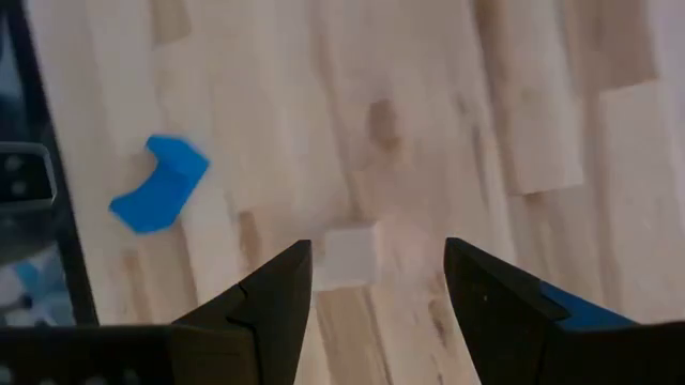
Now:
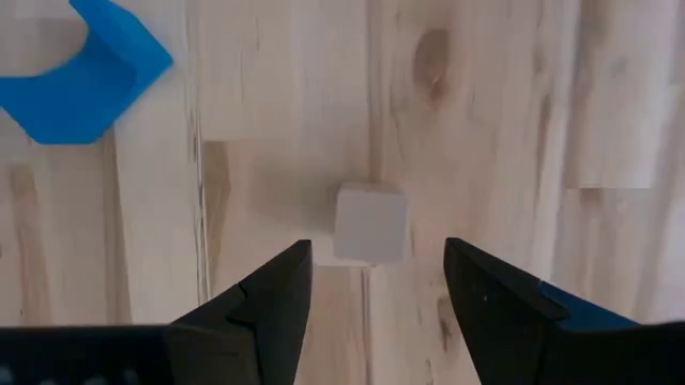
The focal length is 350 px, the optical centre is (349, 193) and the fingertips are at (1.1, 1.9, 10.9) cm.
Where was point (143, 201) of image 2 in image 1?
[206, 260]
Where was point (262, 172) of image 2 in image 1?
[278, 226]
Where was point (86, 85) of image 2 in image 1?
[160, 191]
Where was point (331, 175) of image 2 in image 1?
[323, 220]
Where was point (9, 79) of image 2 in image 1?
[119, 198]
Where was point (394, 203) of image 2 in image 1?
[370, 235]
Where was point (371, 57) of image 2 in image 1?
[337, 131]
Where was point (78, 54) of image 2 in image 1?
[153, 172]
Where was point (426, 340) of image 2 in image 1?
[426, 338]
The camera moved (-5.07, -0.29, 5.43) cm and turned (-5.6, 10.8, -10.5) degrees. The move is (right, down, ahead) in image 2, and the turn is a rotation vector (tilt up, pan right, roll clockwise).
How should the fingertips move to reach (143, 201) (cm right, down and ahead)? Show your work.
In image 1: (206, 260)
Lens distortion: small
Corrected for the turn = (206, 260) rotated by (5.6, -10.8, 10.5) degrees = (116, 194)
Disparity in x = 116 - 143 = -27 px
Pixels from centre = 116 - 349 = -233 px
Depth = (focal length * move right - pixels from centre * move ahead) / disparity = (350 * (-5.07) - (-233) * 5.43) / (-27) = (-1774.5 - (-1265.19)) / (-27) = -509.31 / (-27) = 18.9 cm
Right of the camera = (x - centre x) * depth / focal length = (143 - 349) * 18.9 / 350 = -11.1 cm
Down from the camera = (y - centre y) * depth / focal length = (201 - 193) * 18.9 / 350 = 0.4 cm
Offset = (right, down, depth) - fingertips = (-11.1, 0.4, 18.9) - (1.1, 1.9, 10.9) = (-12.2, -1.5, 8.0) cm
Would closing now pinch that exact spot? no
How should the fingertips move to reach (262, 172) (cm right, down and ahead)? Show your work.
In image 1: (278, 226)
Lens distortion: small
Corrected for the turn = (278, 226) rotated by (5.6, -10.8, 10.5) degrees = (204, 172)
Disparity in x = 204 - 262 = -58 px
Pixels from centre = 204 - 349 = -145 px
Depth = (focal length * move right - pixels from centre * move ahead) / disparity = (350 * (-5.07) - (-145) * 5.43) / (-58) = (-1774.5 - (-787.35)) / (-58) = -987.15 / (-58) = 17.0 cm
Right of the camera = (x - centre x) * depth / focal length = (262 - 349) * 17.0 / 350 = -4.2 cm
Down from the camera = (y - centre y) * depth / focal length = (172 - 193) * 17.0 / 350 = -1.0 cm
Offset = (right, down, depth) - fingertips = (-4.2, -1.0, 17.0) - (1.1, 1.9, 10.9) = (-5.3, -2.9, 6.1) cm
Would closing now pinch that exact spot? no
